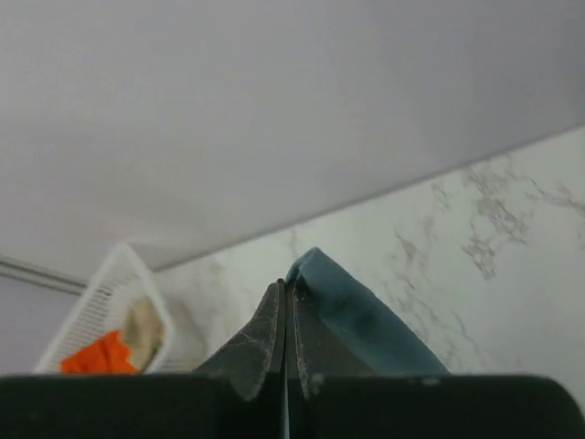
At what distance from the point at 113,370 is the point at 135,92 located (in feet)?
1.640

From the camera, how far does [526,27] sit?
0.344 meters

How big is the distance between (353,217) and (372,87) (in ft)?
0.695

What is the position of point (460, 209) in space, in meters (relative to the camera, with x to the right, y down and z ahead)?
(0.189, -0.011, 0.490)

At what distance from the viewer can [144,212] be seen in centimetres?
62.7

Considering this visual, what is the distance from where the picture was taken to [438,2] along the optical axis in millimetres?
327

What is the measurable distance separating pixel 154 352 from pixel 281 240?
242mm

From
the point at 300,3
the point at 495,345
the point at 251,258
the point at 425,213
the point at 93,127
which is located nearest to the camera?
the point at 300,3

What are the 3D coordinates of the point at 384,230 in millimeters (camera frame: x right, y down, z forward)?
(114, 14, 542)

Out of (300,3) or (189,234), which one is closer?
(300,3)

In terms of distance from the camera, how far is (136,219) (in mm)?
645

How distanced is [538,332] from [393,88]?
261 mm

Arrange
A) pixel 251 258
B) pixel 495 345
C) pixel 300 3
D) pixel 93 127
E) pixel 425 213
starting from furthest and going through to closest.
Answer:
pixel 251 258 > pixel 425 213 > pixel 93 127 > pixel 495 345 > pixel 300 3

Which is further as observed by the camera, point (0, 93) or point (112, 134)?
point (112, 134)

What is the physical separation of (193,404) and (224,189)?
0.543 meters

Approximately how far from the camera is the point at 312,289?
14.9cm

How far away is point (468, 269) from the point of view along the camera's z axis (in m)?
0.458

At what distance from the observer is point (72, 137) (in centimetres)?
47.8

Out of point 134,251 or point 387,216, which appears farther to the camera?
point 134,251

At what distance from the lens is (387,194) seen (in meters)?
0.559

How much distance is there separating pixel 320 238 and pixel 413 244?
137mm

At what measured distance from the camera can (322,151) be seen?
0.492 meters

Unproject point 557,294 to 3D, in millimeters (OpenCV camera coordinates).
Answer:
(245, 69, 397)
